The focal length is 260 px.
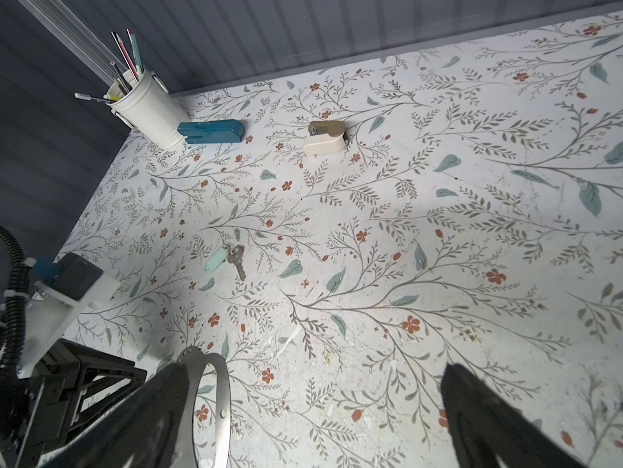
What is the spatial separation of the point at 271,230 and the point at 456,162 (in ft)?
0.821

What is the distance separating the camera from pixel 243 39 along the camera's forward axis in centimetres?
52.0

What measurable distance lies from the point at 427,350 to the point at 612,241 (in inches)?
7.25

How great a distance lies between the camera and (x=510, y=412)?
69 mm

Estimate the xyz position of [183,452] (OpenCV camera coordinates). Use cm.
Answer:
(-14.0, 22.4, 29.5)

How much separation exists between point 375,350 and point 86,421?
277 mm

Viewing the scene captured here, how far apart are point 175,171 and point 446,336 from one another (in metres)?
0.523

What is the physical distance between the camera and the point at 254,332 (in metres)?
0.320

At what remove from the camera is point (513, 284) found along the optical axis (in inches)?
9.49

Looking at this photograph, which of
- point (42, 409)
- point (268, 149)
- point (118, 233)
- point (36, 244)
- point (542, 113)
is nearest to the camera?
point (42, 409)

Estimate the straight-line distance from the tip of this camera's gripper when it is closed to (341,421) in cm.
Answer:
19.6

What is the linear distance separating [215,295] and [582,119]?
0.473m

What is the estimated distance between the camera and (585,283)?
22.2 cm

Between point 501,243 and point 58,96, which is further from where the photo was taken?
point 58,96

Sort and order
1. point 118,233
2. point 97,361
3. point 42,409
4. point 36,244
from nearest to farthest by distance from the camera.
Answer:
1. point 42,409
2. point 97,361
3. point 118,233
4. point 36,244

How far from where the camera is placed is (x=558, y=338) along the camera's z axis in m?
0.215

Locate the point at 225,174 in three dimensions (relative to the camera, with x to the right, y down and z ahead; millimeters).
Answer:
(-151, -97, 458)

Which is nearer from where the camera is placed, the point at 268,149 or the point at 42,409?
the point at 42,409

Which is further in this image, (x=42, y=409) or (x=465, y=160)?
(x=465, y=160)

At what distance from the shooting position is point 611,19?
30.5 cm

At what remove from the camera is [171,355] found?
0.351m

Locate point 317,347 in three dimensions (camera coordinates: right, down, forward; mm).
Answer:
(6, 114, 286)

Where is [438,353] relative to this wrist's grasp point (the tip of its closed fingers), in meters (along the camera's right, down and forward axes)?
(0.117, 0.055, 0.147)

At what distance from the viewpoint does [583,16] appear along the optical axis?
0.322 m

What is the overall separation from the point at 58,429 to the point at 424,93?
521 millimetres

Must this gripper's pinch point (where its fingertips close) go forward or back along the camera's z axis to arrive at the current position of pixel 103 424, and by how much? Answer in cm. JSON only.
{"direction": "back", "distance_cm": 2.7}

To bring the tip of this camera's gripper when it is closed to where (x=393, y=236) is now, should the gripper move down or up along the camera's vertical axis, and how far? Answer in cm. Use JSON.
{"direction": "up", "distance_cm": 4.7}
